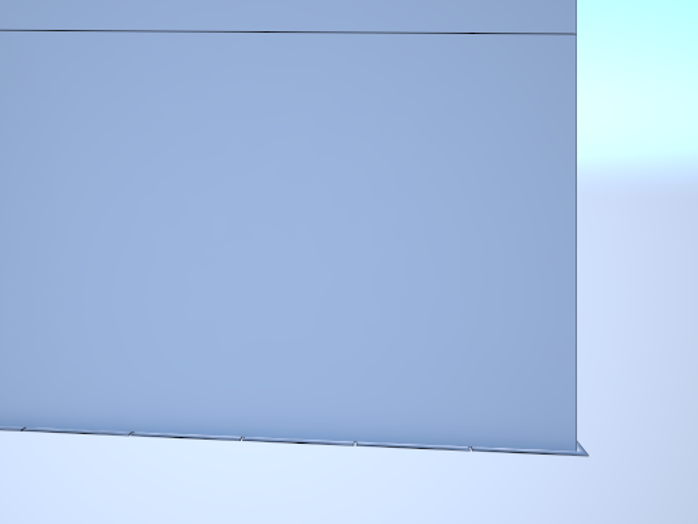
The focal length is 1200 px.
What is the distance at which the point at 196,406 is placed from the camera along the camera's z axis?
6691 millimetres

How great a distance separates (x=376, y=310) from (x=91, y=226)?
5.39 ft

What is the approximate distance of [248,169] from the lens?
661 centimetres

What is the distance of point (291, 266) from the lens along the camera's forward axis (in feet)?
21.8

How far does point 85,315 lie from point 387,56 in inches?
86.9

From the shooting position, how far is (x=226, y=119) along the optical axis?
21.7ft

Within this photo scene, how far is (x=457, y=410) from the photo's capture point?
6.65 m

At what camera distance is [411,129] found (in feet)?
21.6

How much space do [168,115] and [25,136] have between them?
828mm

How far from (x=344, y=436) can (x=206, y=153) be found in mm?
1708

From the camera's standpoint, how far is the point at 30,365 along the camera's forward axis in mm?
6702

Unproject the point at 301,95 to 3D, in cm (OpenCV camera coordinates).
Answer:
(-26, -91, 658)

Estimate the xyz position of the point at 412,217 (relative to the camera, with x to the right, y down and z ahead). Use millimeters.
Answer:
(348, -245, 6603)

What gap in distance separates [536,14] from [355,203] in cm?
143

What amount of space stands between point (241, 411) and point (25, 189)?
1.72 meters

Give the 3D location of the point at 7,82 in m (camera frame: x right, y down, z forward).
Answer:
(-1.93, -1.00, 6.62)

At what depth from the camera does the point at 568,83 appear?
6543mm

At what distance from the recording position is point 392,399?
6.66 m
